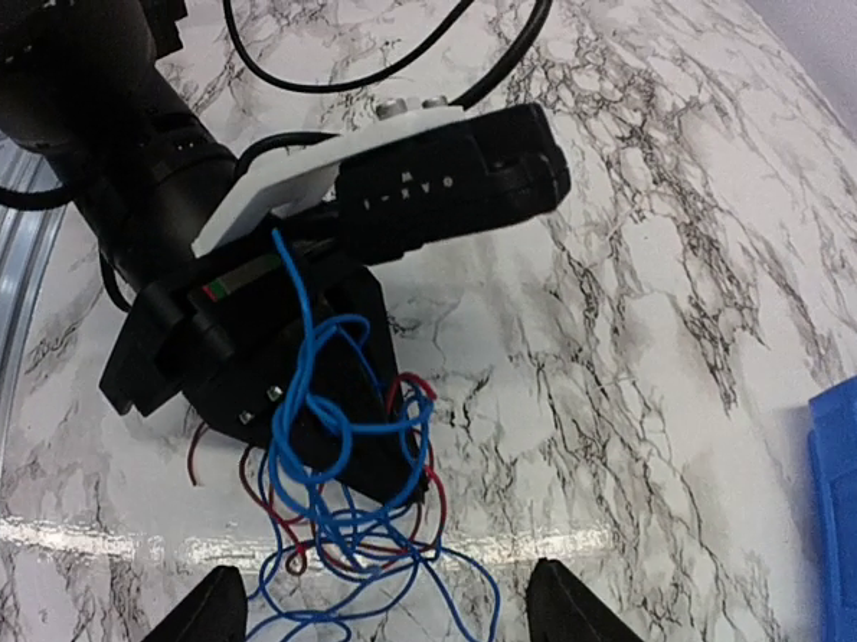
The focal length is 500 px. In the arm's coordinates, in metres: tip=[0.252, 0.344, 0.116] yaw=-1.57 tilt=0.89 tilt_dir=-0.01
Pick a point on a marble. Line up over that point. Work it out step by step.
Marble: pixel (628, 349)
Where the gripper would land: (385, 577)
Error right in the image ≈ 0.124 m
Error up in the image ≈ 0.101 m
Image right, in the arm's axes = (cos(yaw), sin(yaw)) = (cos(-1.57), sin(-1.57)) = (0.001, -1.000)
Image up, in the arm's axes = (-sin(yaw), cos(yaw)) = (1.000, 0.001)
Move = error right × image right + error up × image up = 0.124 × (0.001, -1.000) + 0.101 × (1.000, 0.001) = (0.101, -0.124) m
Target = tip + move = (0.252, 0.344) + (0.101, -0.124) = (0.353, 0.220) m
Length of the move = √(0.101² + (-0.124)²) = 0.160 m
Already lined up (within 0.02 m)? 0.160 ≥ 0.02, so no
